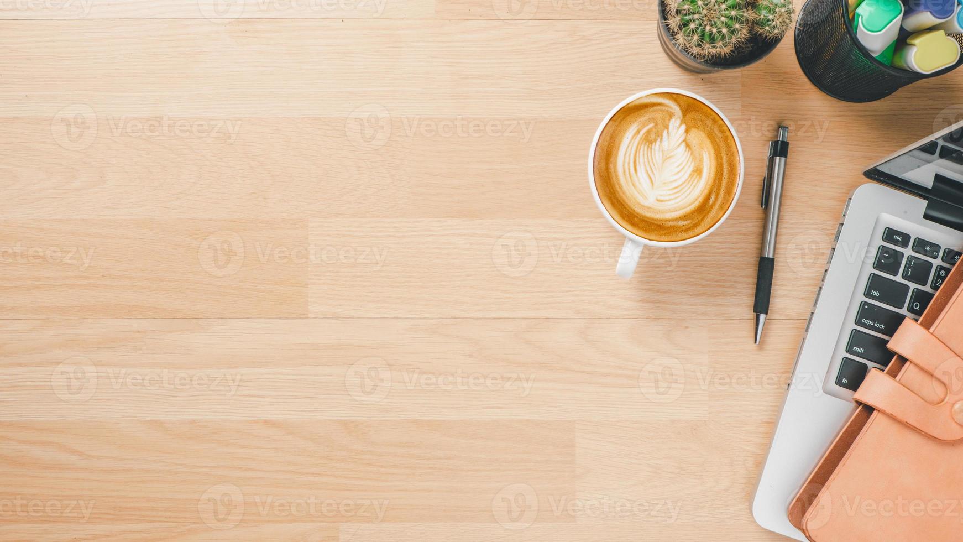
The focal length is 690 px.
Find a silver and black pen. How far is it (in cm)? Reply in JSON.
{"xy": [769, 226], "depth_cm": 45.8}
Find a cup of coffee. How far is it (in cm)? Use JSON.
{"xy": [664, 170], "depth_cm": 41.9}
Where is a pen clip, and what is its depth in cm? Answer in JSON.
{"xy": [768, 176], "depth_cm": 46.5}
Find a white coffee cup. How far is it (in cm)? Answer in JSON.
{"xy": [633, 239], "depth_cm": 40.7}
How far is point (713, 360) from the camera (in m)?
0.472
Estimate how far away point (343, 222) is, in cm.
47.1
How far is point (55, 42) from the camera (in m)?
0.474
